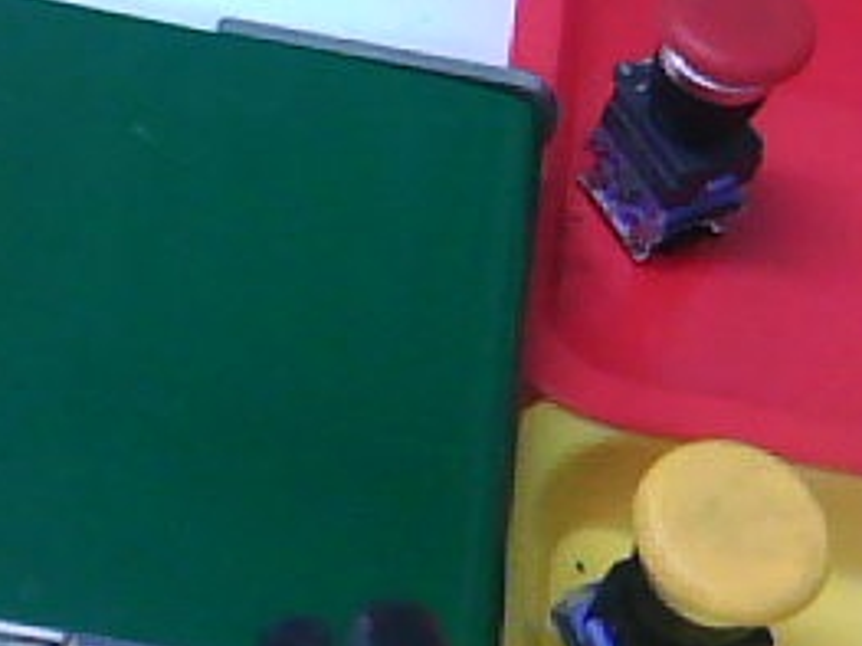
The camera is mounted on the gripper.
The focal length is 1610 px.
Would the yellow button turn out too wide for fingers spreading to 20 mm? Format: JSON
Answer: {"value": true}
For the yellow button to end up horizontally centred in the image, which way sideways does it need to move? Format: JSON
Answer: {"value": "left"}
